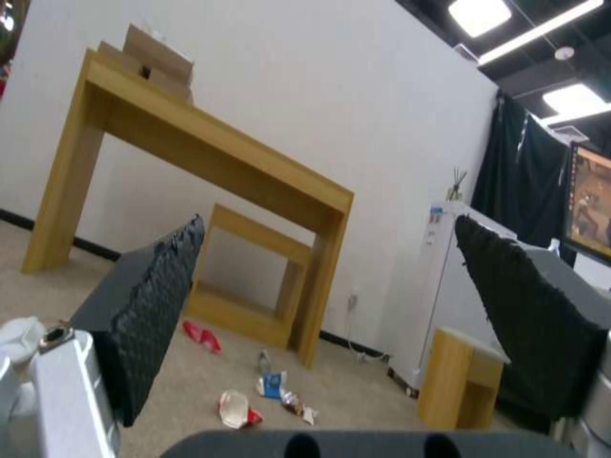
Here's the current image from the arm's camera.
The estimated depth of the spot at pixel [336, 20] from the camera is 229 cm.
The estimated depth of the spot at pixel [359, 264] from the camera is 246 cm.
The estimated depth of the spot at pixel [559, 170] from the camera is 296 cm.
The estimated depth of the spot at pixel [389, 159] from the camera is 250 cm.
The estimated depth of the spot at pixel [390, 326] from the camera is 256 cm.
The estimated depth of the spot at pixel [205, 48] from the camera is 204 cm.
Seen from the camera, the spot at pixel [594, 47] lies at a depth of 441 cm.
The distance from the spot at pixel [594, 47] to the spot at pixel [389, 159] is 425 cm.
